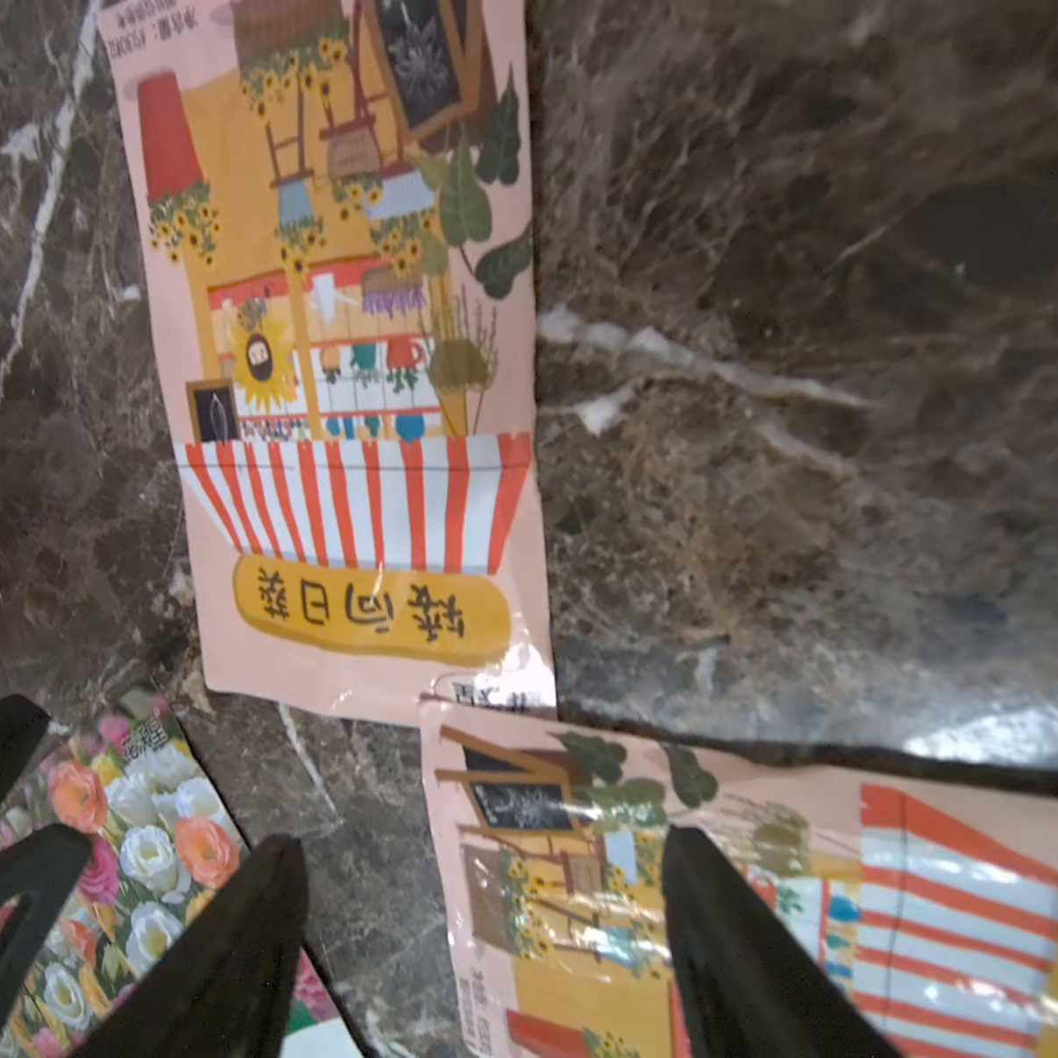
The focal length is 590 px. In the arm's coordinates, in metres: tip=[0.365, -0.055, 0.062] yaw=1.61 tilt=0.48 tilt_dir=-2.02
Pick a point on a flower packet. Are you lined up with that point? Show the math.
Flower packet: pixel (323, 126)
Spot straight below the gripper: (577, 700)
Error right in the picture ≈ -0.062 m
Error up in the picture ≈ 0.121 m
Picture right, in the arm's axes = (cos(yaw), sin(yaw)) = (cos(1.61), sin(1.61)) = (-0.039, 0.999)
Picture up, in the arm's axes = (-sin(yaw), cos(yaw)) = (-0.999, -0.039)
Move = error right × picture right + error up × picture up = -0.062 × (-0.039, 0.999) + 0.121 × (-0.999, -0.039) = (-0.118, -0.067) m
New position = tip + move = (0.365, -0.055) + (-0.118, -0.067) = (0.247, -0.122) m
Length of the move = √((-0.118)² + (-0.067)²) = 0.136 m
Lined up (within 0.02 m)? 0.136 ≥ 0.02, so no
